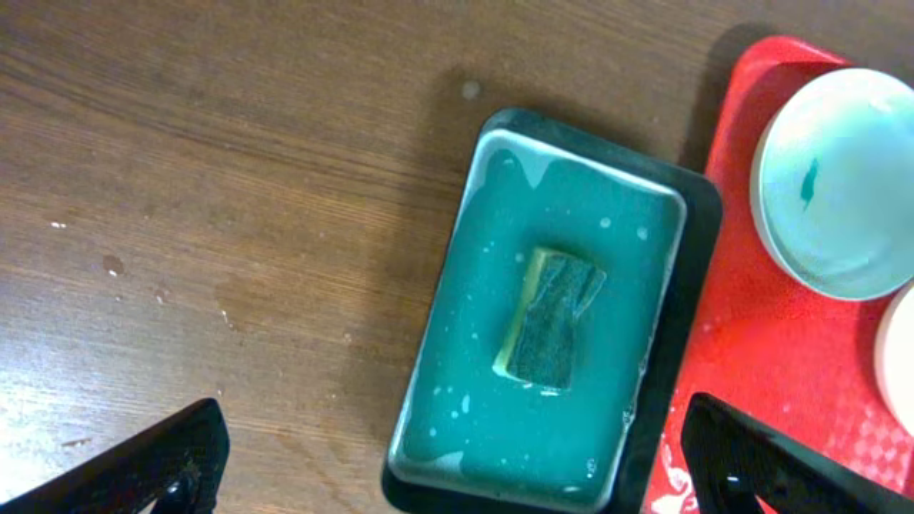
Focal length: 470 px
For the sponge near (550, 317), what's the left/right correction for the gripper?
2.6 inches right
